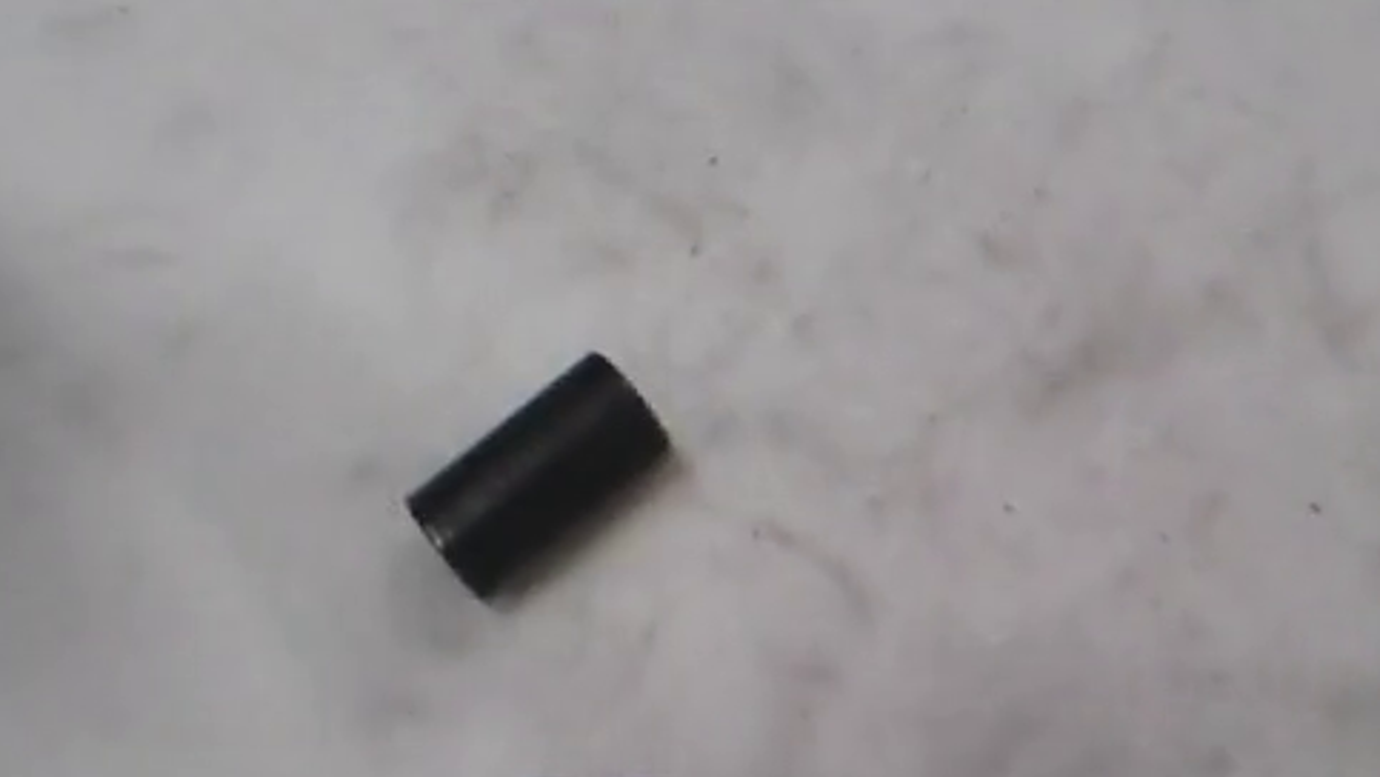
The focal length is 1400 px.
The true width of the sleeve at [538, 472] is 1.9 cm.
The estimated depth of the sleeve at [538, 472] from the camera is 18.6 cm.
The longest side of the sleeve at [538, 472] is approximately 3.4 cm.
